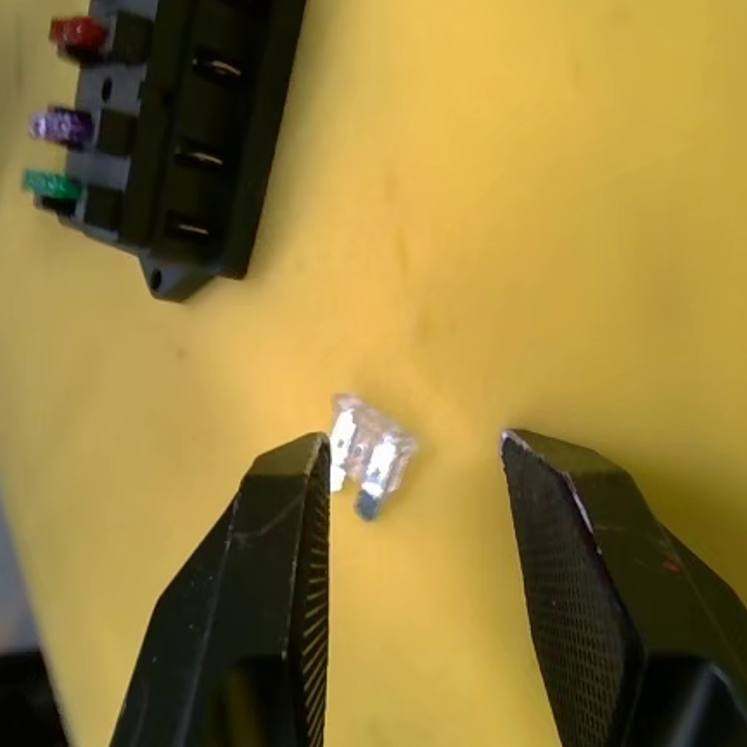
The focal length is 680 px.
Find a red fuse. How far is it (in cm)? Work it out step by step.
Position in the image: (75, 31)
Edge pixels: (51, 33), (108, 33)
Size in pixels = 108 - 51 = 57 px
Actual size ≈ 1.1 cm
Depth = focal length × actual size / size in pixels = 680 × 1.1 / 57 = 13.1 cm
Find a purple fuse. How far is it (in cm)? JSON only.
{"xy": [68, 127], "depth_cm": 13.7}
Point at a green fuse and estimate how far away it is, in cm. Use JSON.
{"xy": [52, 185], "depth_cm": 13.8}
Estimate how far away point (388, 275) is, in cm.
12.1
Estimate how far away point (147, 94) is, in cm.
12.9
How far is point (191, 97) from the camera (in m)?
0.13
